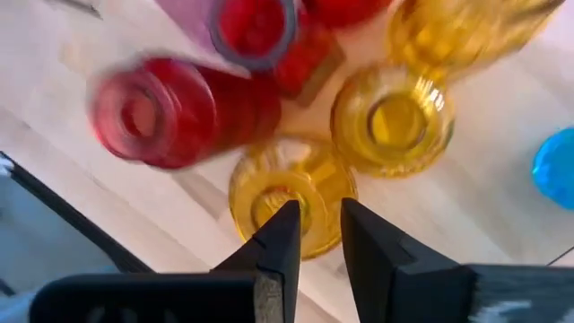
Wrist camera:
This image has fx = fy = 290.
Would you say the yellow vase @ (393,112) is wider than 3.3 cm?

yes

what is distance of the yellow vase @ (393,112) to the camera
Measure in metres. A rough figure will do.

0.12

